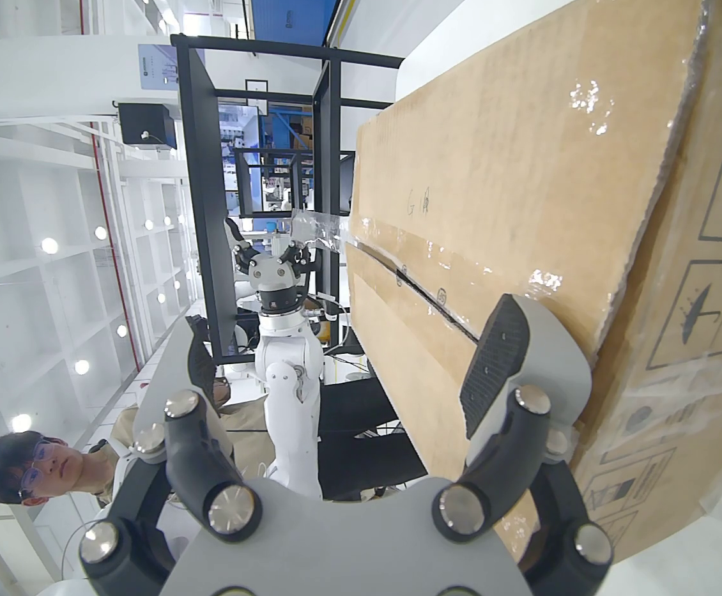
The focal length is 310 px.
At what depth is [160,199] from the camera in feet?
15.313

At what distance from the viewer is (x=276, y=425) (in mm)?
491

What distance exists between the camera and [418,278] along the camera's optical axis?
0.185 meters

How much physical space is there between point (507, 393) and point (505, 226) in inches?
2.55

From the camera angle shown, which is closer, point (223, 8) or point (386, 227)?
point (386, 227)

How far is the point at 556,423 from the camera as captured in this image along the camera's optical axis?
0.078m

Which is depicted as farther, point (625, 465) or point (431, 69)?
point (431, 69)

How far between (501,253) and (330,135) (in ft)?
2.432

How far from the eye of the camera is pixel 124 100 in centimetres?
277.6

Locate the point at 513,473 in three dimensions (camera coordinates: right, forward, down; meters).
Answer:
(0.031, 0.064, 0.037)

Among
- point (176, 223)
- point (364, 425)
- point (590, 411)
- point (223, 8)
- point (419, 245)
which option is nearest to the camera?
point (590, 411)

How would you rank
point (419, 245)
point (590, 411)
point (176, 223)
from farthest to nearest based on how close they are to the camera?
point (176, 223) → point (419, 245) → point (590, 411)

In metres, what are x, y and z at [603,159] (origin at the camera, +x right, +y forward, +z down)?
(0.063, 0.075, -0.036)

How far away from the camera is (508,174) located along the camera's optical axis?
0.360 feet

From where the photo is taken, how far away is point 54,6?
2551mm

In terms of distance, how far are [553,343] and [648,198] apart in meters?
0.042

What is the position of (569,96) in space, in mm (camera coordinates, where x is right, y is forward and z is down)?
(60, 82, -58)

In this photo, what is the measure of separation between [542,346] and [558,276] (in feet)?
0.086

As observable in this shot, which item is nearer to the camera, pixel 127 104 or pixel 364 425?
pixel 364 425

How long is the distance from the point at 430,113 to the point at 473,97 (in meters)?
0.044

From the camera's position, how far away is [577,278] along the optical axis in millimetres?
88

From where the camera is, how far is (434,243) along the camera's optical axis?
0.166 m
